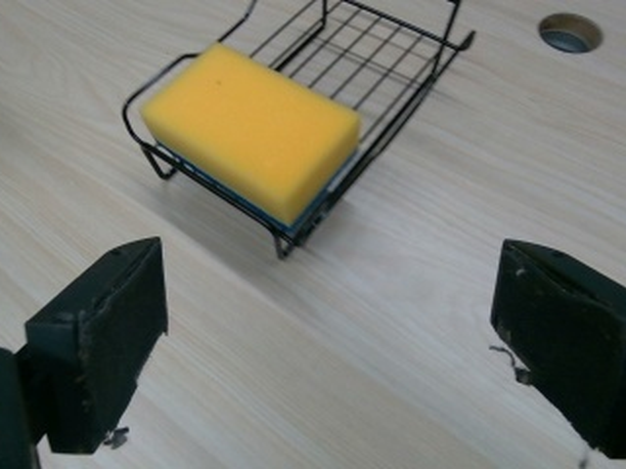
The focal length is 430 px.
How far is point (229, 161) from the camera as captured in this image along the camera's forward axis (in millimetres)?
225

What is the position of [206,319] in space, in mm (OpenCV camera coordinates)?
(-63, 50, 250)

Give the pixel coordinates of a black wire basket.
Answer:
(386, 51)

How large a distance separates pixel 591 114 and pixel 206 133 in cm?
27.6

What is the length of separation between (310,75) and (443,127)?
11.2cm

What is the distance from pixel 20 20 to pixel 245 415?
0.411 meters

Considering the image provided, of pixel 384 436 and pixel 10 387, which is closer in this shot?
pixel 10 387

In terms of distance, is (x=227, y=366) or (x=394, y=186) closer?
(x=227, y=366)

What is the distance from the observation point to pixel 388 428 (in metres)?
0.222

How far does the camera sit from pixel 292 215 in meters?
0.228

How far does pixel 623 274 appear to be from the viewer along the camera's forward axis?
0.852 feet

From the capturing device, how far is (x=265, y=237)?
274 mm

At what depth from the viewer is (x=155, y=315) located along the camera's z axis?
0.288ft

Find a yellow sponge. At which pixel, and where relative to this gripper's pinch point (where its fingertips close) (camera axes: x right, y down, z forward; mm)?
(251, 127), offset (-37, -65, 120)

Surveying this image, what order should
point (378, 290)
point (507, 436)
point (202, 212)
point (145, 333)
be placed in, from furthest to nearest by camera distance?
point (202, 212), point (378, 290), point (507, 436), point (145, 333)

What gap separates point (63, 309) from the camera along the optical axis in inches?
2.53

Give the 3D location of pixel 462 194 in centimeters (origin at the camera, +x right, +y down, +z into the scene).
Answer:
(9.9, -2.7, 28.7)

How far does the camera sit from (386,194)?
288mm

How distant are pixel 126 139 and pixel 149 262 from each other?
0.864 feet
